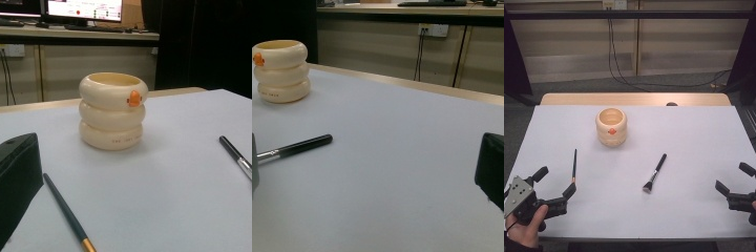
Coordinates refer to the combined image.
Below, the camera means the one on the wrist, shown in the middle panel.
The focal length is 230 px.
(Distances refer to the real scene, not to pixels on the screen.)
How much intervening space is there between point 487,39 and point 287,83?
1299 mm

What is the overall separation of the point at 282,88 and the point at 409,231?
0.32 meters

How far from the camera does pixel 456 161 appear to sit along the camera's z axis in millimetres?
288

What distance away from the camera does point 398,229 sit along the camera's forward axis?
0.20m

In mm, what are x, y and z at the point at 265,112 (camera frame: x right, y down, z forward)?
(-195, -23, 371)

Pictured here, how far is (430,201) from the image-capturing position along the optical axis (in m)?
0.23

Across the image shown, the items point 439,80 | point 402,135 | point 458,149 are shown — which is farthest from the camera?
point 439,80

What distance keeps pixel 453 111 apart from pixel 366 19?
997 millimetres

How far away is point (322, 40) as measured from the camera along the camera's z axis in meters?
1.71

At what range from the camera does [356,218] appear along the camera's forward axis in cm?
20.7

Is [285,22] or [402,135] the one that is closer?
[402,135]

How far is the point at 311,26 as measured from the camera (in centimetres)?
138.5

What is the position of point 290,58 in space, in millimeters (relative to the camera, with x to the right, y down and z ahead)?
(-148, -115, 368)

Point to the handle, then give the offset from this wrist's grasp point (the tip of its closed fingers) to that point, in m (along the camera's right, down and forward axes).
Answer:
(299, 145), offset (-0.094, 0.017, 0.170)

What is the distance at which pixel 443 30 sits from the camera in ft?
4.53

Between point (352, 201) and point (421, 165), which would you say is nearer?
point (352, 201)

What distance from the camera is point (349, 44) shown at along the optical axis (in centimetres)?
164.7

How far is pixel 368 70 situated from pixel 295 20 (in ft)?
2.05
